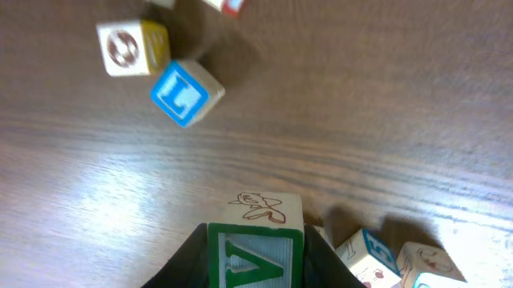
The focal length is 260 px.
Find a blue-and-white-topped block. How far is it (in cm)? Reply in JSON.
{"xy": [187, 91], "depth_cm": 15.9}
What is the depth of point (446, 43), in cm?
14.9
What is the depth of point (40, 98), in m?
0.224
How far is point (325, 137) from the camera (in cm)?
18.1
